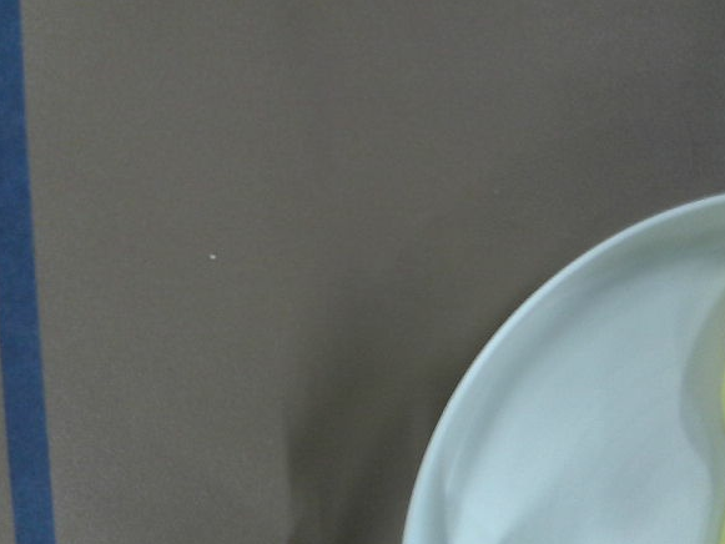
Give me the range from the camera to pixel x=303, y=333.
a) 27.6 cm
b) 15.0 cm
b
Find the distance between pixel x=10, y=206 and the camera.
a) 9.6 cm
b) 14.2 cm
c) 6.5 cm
b
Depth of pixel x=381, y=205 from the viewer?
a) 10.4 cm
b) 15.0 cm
b
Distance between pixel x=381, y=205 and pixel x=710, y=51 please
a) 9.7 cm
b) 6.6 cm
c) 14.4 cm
a
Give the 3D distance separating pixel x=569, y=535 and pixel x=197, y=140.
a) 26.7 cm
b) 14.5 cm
b
